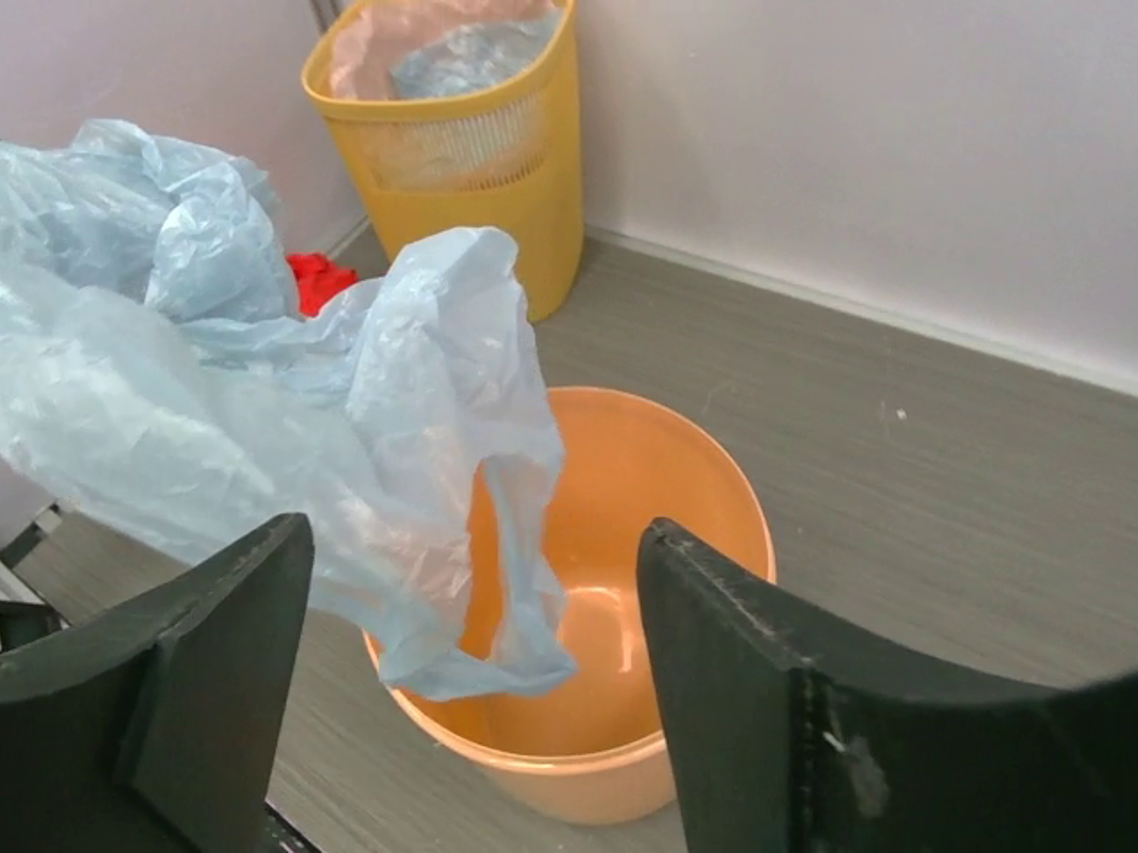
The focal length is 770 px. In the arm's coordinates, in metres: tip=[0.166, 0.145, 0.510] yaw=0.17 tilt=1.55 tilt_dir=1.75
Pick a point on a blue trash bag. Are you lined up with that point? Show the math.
Blue trash bag: at (201, 413)
Going straight down, the gripper lands: below the image
Gap right in the image ≈ -0.072 m
Gap up in the image ≈ 0.048 m
Image right, in the arm's axes = (cos(yaw), sin(yaw)) = (cos(0.17), sin(0.17)) = (0.986, 0.169)
Image up, in the arm's axes = (-sin(yaw), cos(yaw)) = (-0.169, 0.986)
Move = gap right × image right + gap up × image up = -0.072 × (0.986, 0.169) + 0.048 × (-0.169, 0.986) = (-0.079, 0.035) m
New position = tip + move = (0.166, 0.145) + (-0.079, 0.035) = (0.087, 0.180) m
Distance to move = √((-0.079)² + 0.035²) = 0.086 m
Lined up (within 0.02 m)? 0.086 ≥ 0.02, so no
